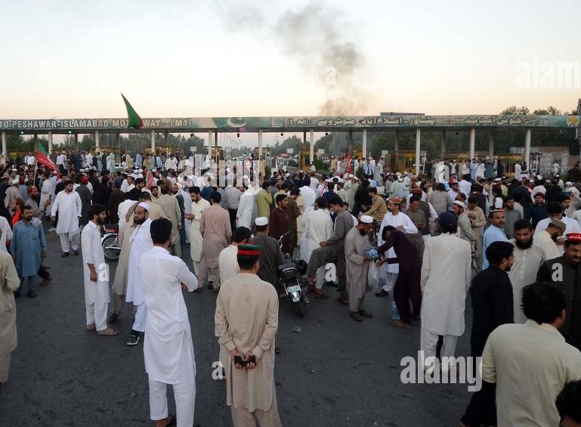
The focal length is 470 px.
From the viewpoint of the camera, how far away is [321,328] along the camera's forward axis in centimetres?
649

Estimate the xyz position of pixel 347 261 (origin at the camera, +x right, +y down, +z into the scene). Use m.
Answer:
(0.77, 0.68, 6.95)

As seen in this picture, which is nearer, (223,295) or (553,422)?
(553,422)

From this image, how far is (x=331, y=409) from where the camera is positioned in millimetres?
4361

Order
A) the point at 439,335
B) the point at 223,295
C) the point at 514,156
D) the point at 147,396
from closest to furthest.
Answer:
the point at 223,295, the point at 147,396, the point at 439,335, the point at 514,156

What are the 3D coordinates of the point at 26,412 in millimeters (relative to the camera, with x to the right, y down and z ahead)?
(-2360, 1787, 3928)

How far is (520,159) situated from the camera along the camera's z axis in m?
32.0

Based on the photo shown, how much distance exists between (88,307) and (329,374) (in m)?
3.18

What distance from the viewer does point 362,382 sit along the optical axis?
4967mm

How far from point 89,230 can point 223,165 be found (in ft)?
56.0

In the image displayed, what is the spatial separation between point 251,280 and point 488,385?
2169 millimetres

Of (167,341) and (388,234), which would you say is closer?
(167,341)

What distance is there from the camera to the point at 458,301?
16.3ft

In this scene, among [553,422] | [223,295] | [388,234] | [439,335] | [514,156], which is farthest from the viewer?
[514,156]

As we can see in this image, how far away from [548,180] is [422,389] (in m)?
11.0

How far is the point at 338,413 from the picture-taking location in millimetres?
4300

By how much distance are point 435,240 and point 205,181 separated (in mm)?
9334

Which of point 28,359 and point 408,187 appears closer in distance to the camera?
point 28,359

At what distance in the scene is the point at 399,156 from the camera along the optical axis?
2929 centimetres

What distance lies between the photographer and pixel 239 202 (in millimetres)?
10197

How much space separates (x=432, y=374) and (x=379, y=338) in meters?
1.10

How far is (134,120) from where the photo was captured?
55.0 ft

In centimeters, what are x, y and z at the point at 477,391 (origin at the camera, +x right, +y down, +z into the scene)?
(149, 145, 414)
